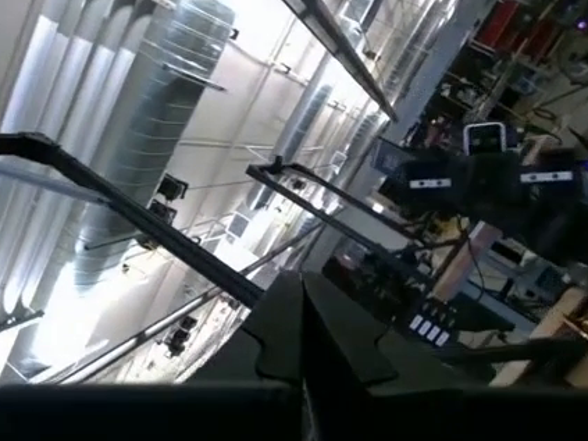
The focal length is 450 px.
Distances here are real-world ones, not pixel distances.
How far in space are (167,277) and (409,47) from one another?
140.29 inches

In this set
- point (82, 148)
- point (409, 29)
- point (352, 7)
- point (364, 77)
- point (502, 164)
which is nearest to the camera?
point (502, 164)

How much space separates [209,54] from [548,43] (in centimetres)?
398.7

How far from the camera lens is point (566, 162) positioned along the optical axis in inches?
20.69

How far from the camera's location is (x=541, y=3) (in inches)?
193.72

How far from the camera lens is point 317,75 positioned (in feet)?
14.390

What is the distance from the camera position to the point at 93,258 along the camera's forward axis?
118.43 inches

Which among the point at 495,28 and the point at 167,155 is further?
the point at 495,28

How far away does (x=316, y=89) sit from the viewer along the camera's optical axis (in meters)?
4.401

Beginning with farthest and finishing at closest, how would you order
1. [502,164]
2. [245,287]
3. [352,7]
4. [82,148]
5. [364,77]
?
[364,77] > [352,7] > [82,148] > [245,287] > [502,164]

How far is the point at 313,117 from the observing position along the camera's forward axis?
456.9 cm

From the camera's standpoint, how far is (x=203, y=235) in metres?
4.623

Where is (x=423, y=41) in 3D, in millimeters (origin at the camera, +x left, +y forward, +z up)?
(-1407, 5015, 1967)

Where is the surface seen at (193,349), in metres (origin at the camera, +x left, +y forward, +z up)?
(1.141, 5.063, -1.465)

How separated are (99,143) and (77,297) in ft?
4.032

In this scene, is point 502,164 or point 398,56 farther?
point 398,56

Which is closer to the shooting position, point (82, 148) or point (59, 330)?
point (82, 148)

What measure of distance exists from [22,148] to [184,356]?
4.472 metres

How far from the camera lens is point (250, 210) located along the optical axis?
16.091 ft

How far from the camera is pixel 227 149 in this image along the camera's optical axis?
411.5 cm

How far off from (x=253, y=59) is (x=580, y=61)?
345.2 cm

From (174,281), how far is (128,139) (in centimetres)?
220.4

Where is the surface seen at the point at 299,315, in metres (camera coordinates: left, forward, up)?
(-0.001, 0.081, -0.017)
